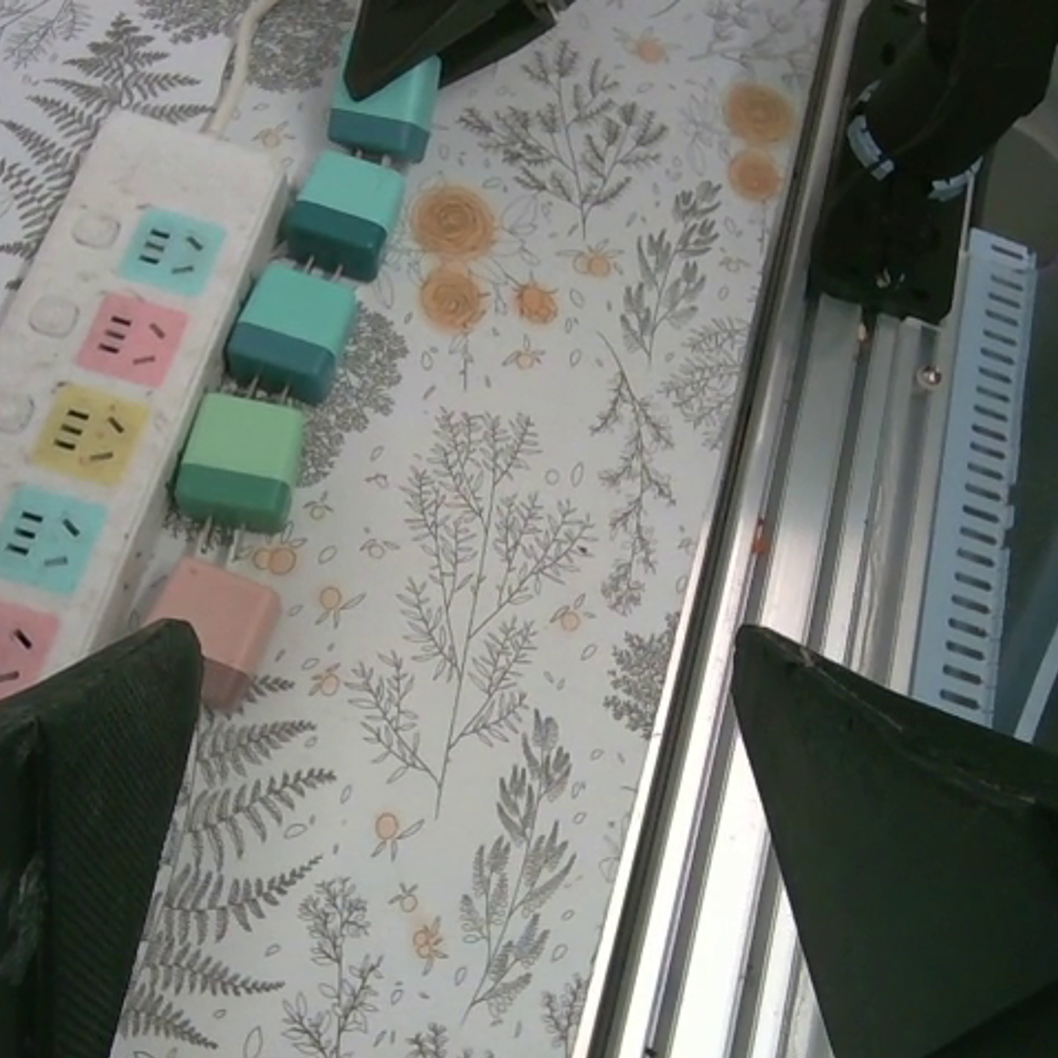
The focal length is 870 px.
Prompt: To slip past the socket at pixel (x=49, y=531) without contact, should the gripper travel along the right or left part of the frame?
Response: Right.

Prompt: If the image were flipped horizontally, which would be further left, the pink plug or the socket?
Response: The pink plug.

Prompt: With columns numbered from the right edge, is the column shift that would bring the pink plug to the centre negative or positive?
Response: Negative.

